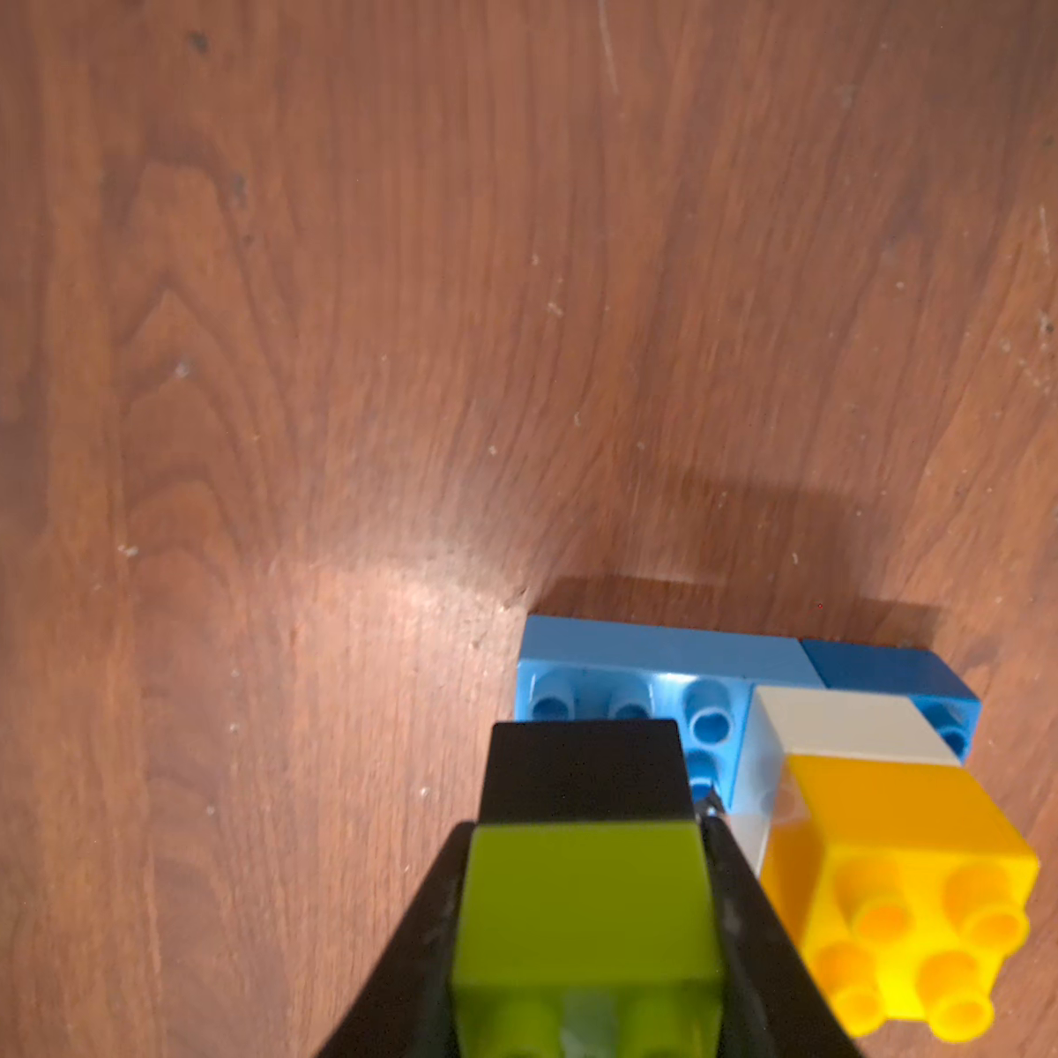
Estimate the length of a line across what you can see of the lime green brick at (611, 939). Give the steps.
Actual span ≈ 3.0 cm
Edges: (457, 939), (717, 939)
Apparent span = 717 - 457 = 260 px
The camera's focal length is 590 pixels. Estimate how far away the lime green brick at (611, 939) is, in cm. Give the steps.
Depth = focal length * actual span / apparent span = 590 * 3.0 / 260 = 6.8 cm
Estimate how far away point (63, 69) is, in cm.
10.3
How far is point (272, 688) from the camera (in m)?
0.139
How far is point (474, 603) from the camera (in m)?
0.134
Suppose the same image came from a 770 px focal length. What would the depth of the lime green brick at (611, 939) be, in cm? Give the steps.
Depth = focal length * actual span / apparent span = 770 * 3.0 / 260 = 8.9 cm
